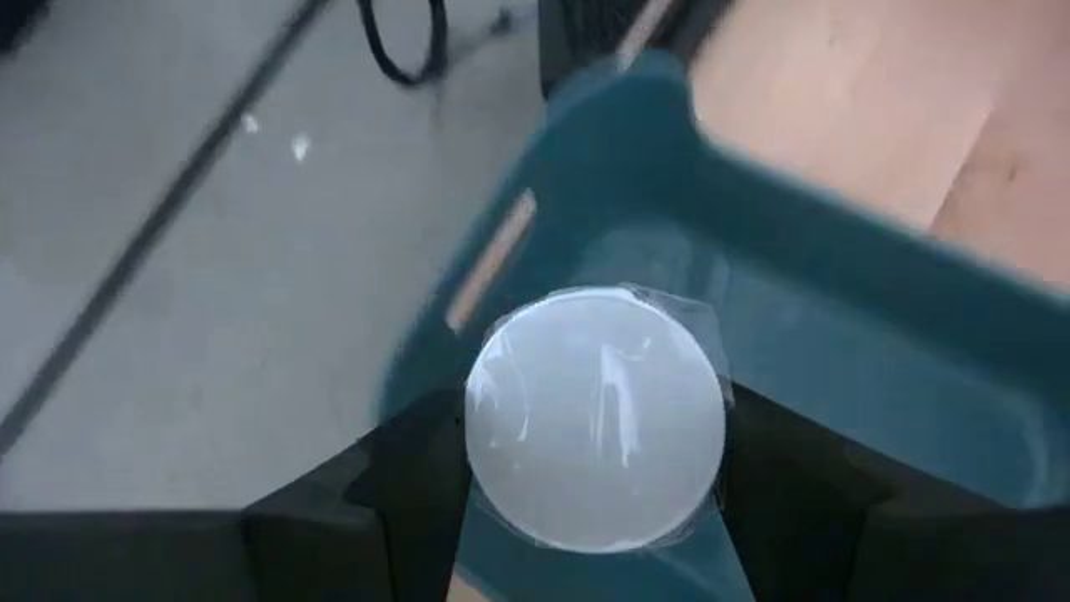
- Depth to the white cap, please. I need it in cm. Tell me briefly.
- The white cap lies at roughly 9.0 centimeters from the camera.
- How wide is the white cap, for grasping purposes? I need it in cm. Tell me briefly.
- The real-world width of the white cap is close to 4.3 centimeters.
